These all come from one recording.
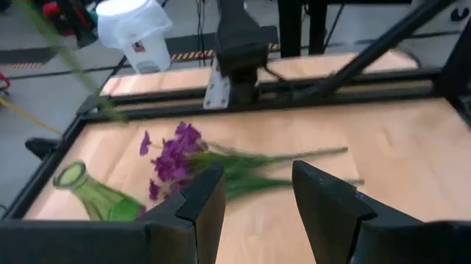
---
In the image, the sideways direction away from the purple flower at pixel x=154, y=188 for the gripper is right.
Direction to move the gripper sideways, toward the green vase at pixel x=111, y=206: left.
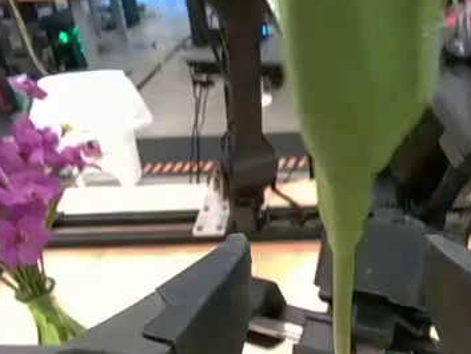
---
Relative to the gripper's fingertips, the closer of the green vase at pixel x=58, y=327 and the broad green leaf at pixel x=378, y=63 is the broad green leaf.
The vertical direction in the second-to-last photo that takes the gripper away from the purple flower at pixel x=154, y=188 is up.
